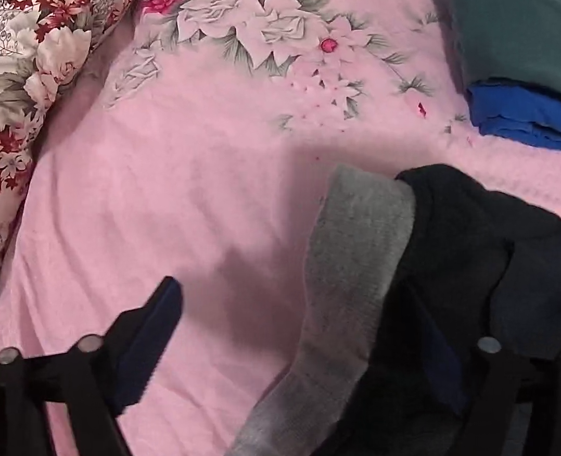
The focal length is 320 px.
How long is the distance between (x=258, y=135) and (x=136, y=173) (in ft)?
0.28

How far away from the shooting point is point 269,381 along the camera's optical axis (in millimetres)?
153

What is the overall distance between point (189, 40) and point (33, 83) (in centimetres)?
14.0

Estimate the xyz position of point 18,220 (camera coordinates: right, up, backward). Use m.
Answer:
(-0.221, -0.001, -0.203)

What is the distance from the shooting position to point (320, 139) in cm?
19.6

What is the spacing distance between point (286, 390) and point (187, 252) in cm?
9.4

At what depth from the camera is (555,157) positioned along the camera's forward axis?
17.8 cm

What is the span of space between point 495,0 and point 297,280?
9.40 inches

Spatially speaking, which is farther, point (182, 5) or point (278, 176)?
point (182, 5)

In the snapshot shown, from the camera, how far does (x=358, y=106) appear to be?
0.663ft

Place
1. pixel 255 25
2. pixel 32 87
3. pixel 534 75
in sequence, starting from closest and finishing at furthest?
pixel 534 75 → pixel 32 87 → pixel 255 25

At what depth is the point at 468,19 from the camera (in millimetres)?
157

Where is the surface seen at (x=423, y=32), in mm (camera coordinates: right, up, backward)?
(125, 167, -219)

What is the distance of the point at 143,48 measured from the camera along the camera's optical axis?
0.24 metres

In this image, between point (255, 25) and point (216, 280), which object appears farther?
point (255, 25)

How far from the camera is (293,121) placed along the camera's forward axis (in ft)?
0.66

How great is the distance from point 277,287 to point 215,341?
4.6cm

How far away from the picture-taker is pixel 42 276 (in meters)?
0.18

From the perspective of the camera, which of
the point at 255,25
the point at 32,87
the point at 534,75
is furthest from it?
the point at 255,25

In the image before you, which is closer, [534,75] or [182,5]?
[534,75]

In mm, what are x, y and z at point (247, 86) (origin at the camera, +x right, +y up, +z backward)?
(-24, 102, -214)

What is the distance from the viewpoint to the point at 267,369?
15.6cm

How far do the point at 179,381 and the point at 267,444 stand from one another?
0.06 m
